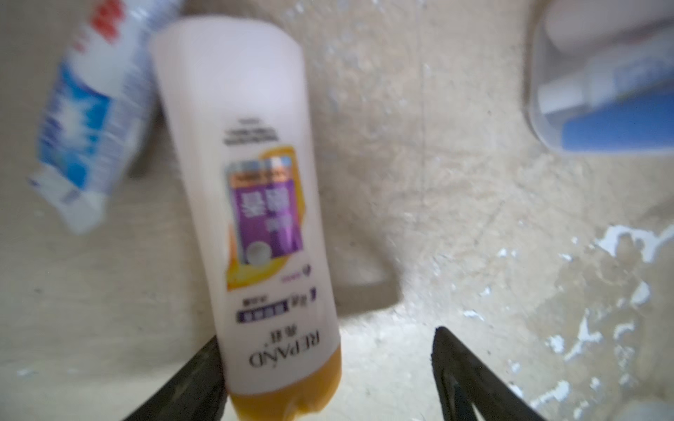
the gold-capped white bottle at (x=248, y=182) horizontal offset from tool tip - Left 0.024 m.
